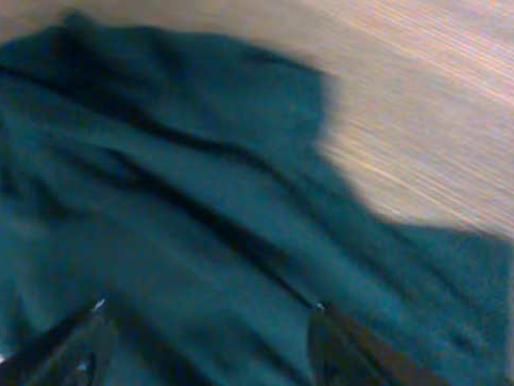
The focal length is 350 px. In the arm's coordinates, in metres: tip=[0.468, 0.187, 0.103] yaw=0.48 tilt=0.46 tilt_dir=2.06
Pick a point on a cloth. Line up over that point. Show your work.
Cloth: at (161, 199)
Spot straight below the gripper: (210, 256)
Error right in the image ~ -0.030 m
Error up in the image ~ 0.034 m
Image right, in the arm's axes = (cos(yaw), sin(yaw)) = (cos(0.48), sin(0.48)) = (0.887, 0.462)
Image up, in the arm's axes = (-sin(yaw), cos(yaw)) = (-0.462, 0.887)
Move = error right * image right + error up * image up = -0.030 * (0.887, 0.462) + 0.034 * (-0.462, 0.887) = (-0.042, 0.016) m
Goal = tip + move = (0.468, 0.187) + (-0.042, 0.016) = (0.426, 0.203) m
Length of the move = sqrt((-0.042)**2 + 0.016**2) = 0.045 m
Lined up already (within 0.02 m)? 0.045 >= 0.02, so no
